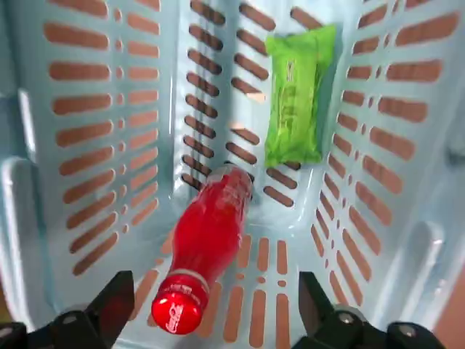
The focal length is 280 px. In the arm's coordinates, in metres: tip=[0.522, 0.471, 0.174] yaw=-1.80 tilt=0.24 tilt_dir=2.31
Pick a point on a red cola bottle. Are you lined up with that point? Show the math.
Red cola bottle: at (208, 239)
Spot straight below the gripper: (218, 274)
Gap right in the picture ≈ -0.010 m
Gap up in the picture ≈ 0.008 m
Picture right, in the arm's axes = (cos(yaw), sin(yaw)) = (cos(-1.80), sin(-1.80)) = (-0.227, -0.974)
Picture up, in the arm's axes = (-sin(yaw), cos(yaw)) = (0.974, -0.227)
Move = gap right · picture right + gap up · picture up = -0.010 · (-0.227, -0.974) + 0.008 · (0.974, -0.227) = (0.010, 0.008) m
Target = tip + move = (0.522, 0.471) + (0.010, 0.008) = (0.532, 0.479) m
Length of the move = √(0.010² + 0.008²) = 0.013 m
Lined up (within 0.02 m)? 0.013 < 0.02, so yes
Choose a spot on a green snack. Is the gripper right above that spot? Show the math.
Green snack: at (297, 94)
Spot straight below the gripper: (218, 274)
Gap right in the picture ≈ 0.048 m
Gap up in the picture ≈ 0.091 m
Picture right, in the arm's axes = (cos(yaw), sin(yaw)) = (cos(-1.80), sin(-1.80)) = (-0.227, -0.974)
Picture up, in the arm's axes = (-sin(yaw), cos(yaw)) = (0.974, -0.227)
Move = gap right · picture right + gap up · picture up = 0.048 · (-0.227, -0.974) + 0.091 · (0.974, -0.227) = (0.078, -0.067) m
Target = tip + move = (0.522, 0.471) + (0.078, -0.067) = (0.600, 0.404) m
Length of the move = √(0.078² + (-0.067)²) = 0.103 m
Lined up (within 0.02 m)? 0.103 ≥ 0.02, so no
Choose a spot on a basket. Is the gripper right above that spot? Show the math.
Basket: at (87, 109)
Spot straight below the gripper: (218, 274)
Gap right in the picture ≈ -0.094 m
Gap up in the picture ≈ 0.085 m
Picture right, in the arm's axes = (cos(yaw), sin(yaw)) = (cos(-1.80), sin(-1.80)) = (-0.227, -0.974)
Picture up, in the arm's axes = (-sin(yaw), cos(yaw)) = (0.974, -0.227)
Move = gap right · picture right + gap up · picture up = -0.094 · (-0.227, -0.974) + 0.085 · (0.974, -0.227) = (0.104, 0.072) m
Target = tip + move = (0.522, 0.471) + (0.104, 0.072) = (0.626, 0.543) m
Length of the move = √(0.104² + 0.072²) = 0.126 m
Lined up (within 0.02 m)? 0.126 ≥ 0.02, so no
